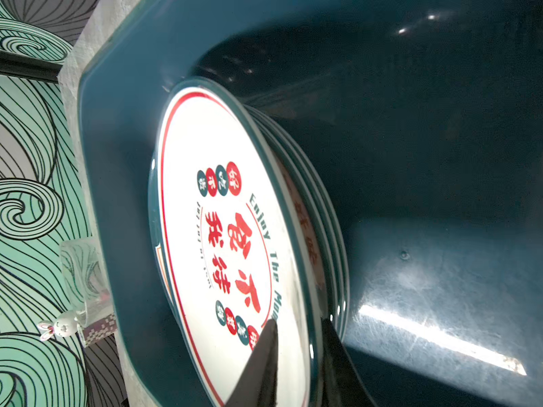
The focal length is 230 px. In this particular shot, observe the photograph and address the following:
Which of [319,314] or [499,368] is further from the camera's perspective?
[499,368]

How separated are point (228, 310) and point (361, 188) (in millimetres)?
128

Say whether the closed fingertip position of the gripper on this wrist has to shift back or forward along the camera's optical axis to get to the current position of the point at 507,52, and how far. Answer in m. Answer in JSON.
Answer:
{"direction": "back", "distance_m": 0.017}

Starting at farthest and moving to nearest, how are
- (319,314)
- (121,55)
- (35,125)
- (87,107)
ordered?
(35,125)
(87,107)
(121,55)
(319,314)

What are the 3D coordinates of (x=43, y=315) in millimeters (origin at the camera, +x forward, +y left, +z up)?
(536, 470, -218)

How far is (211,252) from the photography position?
0.184 metres

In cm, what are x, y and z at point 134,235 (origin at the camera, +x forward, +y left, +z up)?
(24.0, 13.2, -2.9)

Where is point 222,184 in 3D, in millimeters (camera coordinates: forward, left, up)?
(153, 31, 12)

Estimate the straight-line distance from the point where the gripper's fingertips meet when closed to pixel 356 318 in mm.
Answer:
68

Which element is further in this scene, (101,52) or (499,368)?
(101,52)

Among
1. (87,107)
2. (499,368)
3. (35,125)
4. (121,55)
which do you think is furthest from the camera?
(35,125)

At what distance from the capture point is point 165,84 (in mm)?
182

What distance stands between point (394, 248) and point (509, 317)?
53 millimetres

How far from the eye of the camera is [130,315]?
0.238m

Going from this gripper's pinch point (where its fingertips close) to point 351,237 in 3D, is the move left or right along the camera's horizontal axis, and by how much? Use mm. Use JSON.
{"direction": "right", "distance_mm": 39}

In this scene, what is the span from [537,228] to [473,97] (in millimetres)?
56

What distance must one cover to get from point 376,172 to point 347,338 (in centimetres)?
10.5

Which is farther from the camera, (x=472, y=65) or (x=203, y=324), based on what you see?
(x=203, y=324)

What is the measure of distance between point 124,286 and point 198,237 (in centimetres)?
10.3

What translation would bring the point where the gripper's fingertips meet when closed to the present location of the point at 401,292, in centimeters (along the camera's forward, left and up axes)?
(2.6, -6.3, 0.3)

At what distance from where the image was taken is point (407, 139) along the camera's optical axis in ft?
0.346

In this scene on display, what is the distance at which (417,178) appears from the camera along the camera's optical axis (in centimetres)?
10.6

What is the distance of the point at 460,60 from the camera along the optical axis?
0.087 metres

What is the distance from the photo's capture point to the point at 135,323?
24.0 cm

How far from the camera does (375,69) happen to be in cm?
10.8

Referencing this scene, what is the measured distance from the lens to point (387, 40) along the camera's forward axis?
0.102 m

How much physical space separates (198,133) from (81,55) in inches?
15.85
